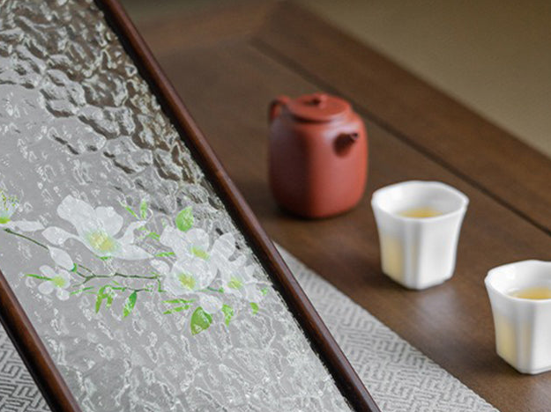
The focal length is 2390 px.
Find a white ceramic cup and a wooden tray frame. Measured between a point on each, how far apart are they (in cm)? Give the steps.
White ceramic cup: pixel (419, 231), depth ≈ 149.6 cm
Wooden tray frame: pixel (2, 290), depth ≈ 130.6 cm
Offset across the image ≈ 25.2 cm
Depth offset = 149.6 - 130.6 = 19.0 cm
Distance = √(offset across the image² + depth offset²) = √(25.2² + 19.0²) = 31.6 cm
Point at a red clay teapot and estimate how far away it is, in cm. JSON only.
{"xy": [316, 155], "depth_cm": 158.6}
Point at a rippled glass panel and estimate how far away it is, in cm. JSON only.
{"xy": [100, 221], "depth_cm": 137.1}
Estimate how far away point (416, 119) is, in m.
1.760
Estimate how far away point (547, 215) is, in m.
1.613
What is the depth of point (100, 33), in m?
1.435
